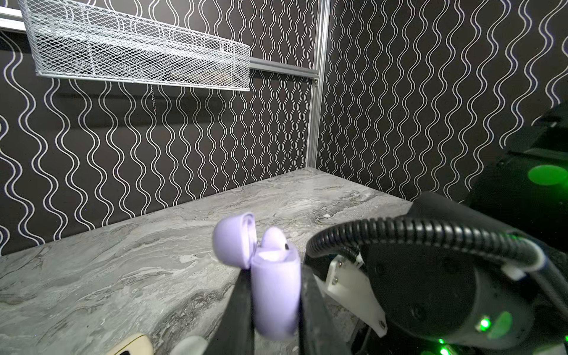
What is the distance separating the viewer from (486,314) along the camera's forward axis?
7.9cm

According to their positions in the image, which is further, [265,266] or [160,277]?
[160,277]

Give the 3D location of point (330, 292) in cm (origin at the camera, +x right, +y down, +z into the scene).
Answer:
(5.2, 11.8, 19.8)

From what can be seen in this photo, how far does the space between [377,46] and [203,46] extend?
597 mm

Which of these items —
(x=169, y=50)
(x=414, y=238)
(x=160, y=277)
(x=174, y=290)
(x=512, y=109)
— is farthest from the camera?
(x=512, y=109)

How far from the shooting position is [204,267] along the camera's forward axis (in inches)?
14.58

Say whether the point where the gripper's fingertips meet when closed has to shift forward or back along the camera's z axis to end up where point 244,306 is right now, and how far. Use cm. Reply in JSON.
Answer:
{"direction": "back", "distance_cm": 2.2}

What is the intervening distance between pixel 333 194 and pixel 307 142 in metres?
0.36

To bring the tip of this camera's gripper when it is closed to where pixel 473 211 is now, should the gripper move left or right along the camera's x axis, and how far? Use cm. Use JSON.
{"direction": "right", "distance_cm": 9.9}

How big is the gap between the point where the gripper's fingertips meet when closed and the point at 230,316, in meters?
0.03

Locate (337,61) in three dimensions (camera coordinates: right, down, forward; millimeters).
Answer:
(244, -412, 834)

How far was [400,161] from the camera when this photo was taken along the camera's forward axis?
708 millimetres

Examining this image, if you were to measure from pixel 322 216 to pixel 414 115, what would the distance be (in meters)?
0.45

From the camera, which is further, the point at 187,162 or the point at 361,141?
the point at 361,141

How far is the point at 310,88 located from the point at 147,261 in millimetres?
832

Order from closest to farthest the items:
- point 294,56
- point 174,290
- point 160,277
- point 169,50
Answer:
1. point 174,290
2. point 160,277
3. point 169,50
4. point 294,56

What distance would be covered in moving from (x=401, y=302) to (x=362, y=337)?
0.346 feet

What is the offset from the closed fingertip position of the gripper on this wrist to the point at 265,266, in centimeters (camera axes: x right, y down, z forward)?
(-0.5, -1.6, -2.0)

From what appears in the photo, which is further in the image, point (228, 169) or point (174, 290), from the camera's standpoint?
point (228, 169)

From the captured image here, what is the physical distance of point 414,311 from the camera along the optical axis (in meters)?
0.10

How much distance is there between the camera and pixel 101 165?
1.569 feet

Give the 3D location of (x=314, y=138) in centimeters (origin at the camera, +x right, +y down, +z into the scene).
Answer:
(17.1, -12.9, 97.0)

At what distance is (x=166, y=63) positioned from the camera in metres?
0.41

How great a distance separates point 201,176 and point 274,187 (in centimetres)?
25.3

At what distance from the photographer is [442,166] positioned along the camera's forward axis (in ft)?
2.03

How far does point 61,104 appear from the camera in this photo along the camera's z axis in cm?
41.5

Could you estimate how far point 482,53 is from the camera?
51.3cm
